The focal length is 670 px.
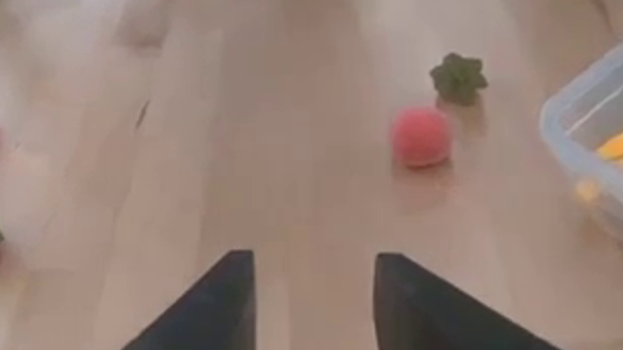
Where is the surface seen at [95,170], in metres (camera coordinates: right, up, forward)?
(-0.133, 0.003, 0.395)

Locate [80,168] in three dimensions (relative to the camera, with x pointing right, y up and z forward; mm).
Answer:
(-143, 4, 398)

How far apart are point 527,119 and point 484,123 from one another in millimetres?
21

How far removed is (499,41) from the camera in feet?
1.340

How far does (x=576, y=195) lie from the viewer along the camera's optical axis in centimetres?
31.1

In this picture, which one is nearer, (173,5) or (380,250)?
(380,250)

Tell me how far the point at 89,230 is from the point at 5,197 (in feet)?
0.253

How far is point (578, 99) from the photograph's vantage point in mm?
282

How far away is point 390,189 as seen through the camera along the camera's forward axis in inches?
13.25

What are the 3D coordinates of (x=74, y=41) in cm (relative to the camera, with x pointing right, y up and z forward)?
(-19.3, 10.9, 52.4)

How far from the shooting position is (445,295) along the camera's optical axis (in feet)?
0.287

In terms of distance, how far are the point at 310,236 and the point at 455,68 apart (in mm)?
122

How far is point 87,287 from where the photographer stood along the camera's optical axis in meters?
0.326

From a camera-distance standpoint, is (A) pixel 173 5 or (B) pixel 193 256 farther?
(A) pixel 173 5

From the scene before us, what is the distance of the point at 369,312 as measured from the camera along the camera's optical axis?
28.5 centimetres

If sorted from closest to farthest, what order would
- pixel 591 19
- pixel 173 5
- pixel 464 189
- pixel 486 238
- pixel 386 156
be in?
pixel 486 238 → pixel 464 189 → pixel 386 156 → pixel 591 19 → pixel 173 5

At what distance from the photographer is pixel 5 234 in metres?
0.367

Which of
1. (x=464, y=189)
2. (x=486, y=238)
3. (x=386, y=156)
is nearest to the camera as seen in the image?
(x=486, y=238)

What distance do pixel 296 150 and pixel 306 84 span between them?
6.1cm

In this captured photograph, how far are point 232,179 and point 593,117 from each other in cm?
18.1

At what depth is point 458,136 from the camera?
354mm

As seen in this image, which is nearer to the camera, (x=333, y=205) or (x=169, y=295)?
(x=169, y=295)

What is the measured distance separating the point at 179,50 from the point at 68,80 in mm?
87
